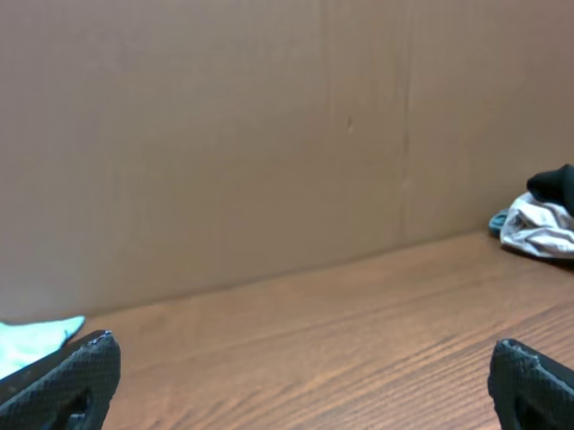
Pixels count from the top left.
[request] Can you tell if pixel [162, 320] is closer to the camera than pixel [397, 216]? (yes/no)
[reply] yes
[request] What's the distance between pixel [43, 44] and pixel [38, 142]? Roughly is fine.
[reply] Measured in 3D, the distance from pixel [43, 44] to pixel [38, 142] is 120 millimetres.
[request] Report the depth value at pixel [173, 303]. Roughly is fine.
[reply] The photo places pixel [173, 303] at a depth of 619 millimetres.
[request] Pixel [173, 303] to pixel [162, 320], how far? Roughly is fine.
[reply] Pixel [173, 303] and pixel [162, 320] sit about 46 millimetres from each other.
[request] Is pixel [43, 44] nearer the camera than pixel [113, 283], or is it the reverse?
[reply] The nearer to the camera, of pixel [43, 44] and pixel [113, 283], is pixel [43, 44].
